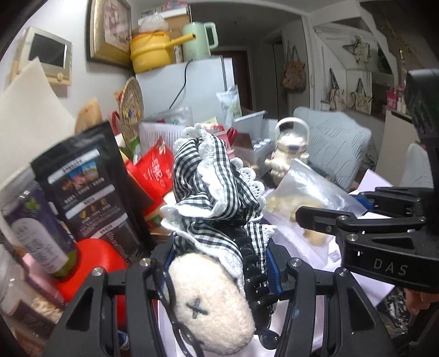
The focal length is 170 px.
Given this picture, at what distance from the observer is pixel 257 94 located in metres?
3.165

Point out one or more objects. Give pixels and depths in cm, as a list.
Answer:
- black pouch [90, 192]: 18.0 cm
- cream knitted plush [211, 302]: 5.5 cm
- black-and-white gingham frill [214, 192]: 8.7 cm

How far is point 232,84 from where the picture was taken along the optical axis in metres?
0.773

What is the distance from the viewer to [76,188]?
16.4cm

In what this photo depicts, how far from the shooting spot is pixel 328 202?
0.413 ft

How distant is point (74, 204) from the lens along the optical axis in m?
0.163

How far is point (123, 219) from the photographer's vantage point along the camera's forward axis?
0.220m

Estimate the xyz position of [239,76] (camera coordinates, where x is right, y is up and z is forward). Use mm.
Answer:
(443, 2363, 3081)

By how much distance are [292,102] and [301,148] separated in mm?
2121

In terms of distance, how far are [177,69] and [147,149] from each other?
546 mm

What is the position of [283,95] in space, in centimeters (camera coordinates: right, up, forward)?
(111.0, 153.7, 242.2)

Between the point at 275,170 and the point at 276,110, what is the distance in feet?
9.459

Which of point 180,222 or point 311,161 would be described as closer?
point 180,222

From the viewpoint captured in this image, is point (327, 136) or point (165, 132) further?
point (327, 136)

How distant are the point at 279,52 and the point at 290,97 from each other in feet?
3.316

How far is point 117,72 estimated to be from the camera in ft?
1.912

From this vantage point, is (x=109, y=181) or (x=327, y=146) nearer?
(x=109, y=181)

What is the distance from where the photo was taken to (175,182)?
4.35 inches
